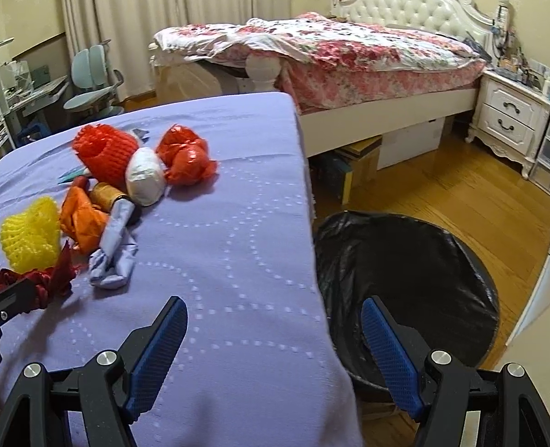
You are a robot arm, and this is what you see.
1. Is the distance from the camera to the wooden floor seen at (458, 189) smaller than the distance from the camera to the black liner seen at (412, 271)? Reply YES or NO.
NO
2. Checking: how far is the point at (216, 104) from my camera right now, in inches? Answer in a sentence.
The point at (216, 104) is at a depth of 17.2 in.
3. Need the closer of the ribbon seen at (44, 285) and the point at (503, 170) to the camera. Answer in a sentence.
Of the two, the ribbon seen at (44, 285) and the point at (503, 170), the one nearest the camera is the ribbon seen at (44, 285).
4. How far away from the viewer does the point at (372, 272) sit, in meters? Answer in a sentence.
Looking through the camera, the point at (372, 272) is about 0.402 m away.
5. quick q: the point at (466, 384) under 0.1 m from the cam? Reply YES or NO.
YES
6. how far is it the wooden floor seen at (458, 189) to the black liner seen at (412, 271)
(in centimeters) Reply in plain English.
Straight-line distance, the wooden floor seen at (458, 189) to the black liner seen at (412, 271): 111.0 cm.
